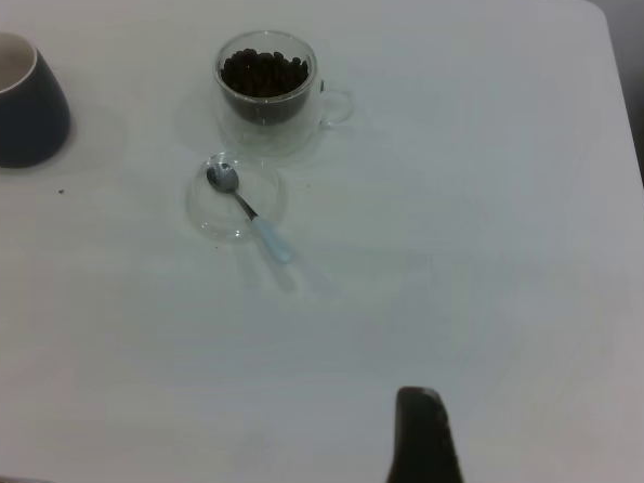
The point at (577, 250) or the point at (543, 102), which one's closer? Answer: The point at (577, 250).
Which is the closer of the two, the point at (431, 33) or the point at (389, 361)? Answer: The point at (389, 361).
Need depth of the point at (416, 383) from the camera. (in cm) Round it. Answer: About 48 centimeters.
Give me the depth of the point at (445, 276). (in cm) Round it. Answer: About 53 centimeters.
How far from the camera would you say the point at (280, 273) is (cm)? Round it. Answer: About 53 centimeters.
Can you measure the point at (431, 33) to the point at (389, 361) (cm)? Round it. Answer: About 36 centimeters.
What is the distance between the point at (445, 276) and the point at (280, 273), measured point to point (cm)? Round it. Answer: About 13 centimeters.
